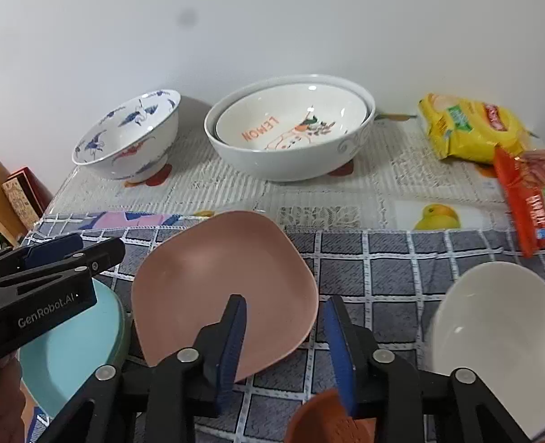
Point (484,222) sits 9 inches from the camera.
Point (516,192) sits 8 inches from the camera.
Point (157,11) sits 12 inches from the camera.
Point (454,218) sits 9 inches from the camera.
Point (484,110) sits 11 inches from the camera.
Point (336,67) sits 14 inches from the camera.
